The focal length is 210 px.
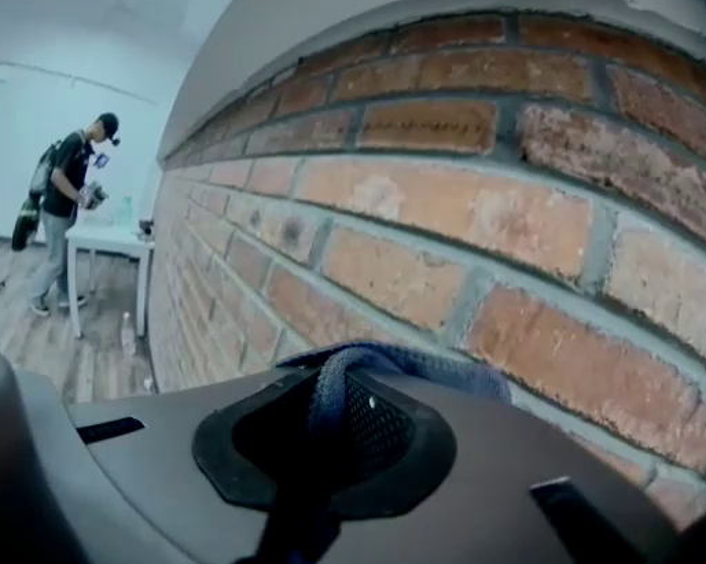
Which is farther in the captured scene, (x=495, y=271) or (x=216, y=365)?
(x=216, y=365)

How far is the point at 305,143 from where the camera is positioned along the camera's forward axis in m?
0.194

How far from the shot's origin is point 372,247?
147 millimetres

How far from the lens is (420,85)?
12.2 cm

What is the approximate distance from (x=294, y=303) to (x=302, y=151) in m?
0.163

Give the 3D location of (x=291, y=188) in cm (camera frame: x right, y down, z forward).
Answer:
(-6.4, -10.0, 20.1)

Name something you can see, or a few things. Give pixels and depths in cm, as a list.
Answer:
- cloth (330, 393): 9.2 cm

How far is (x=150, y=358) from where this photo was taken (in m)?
0.950

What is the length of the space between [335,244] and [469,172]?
109 mm

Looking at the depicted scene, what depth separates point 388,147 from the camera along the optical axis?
0.461ft

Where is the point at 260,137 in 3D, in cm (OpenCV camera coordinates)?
(-13.9, -22.2, 25.5)

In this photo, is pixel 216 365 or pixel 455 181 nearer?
pixel 455 181

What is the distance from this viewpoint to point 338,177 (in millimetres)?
166

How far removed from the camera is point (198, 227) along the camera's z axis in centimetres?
39.0

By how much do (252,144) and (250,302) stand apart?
9.99 inches

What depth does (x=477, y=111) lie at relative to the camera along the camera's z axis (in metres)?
0.103

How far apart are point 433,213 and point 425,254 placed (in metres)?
0.027

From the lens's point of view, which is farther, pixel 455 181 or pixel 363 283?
pixel 363 283
